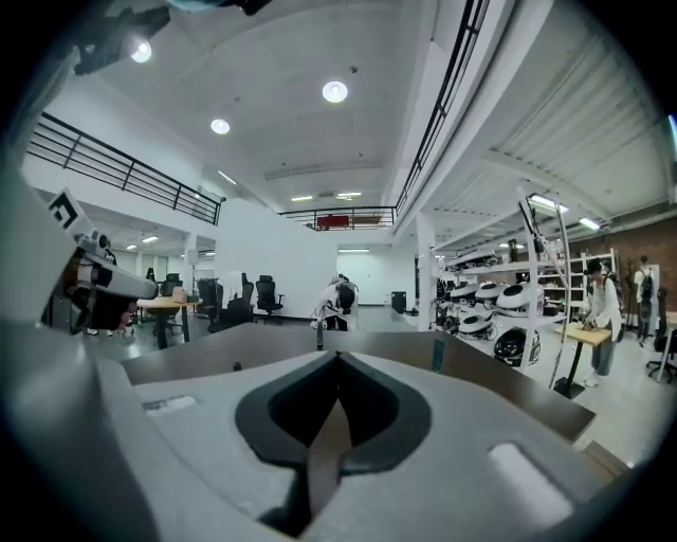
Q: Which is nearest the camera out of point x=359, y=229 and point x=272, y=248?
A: point x=272, y=248
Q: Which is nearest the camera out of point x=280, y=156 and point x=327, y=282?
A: point x=327, y=282
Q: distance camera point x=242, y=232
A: about 4.12 meters
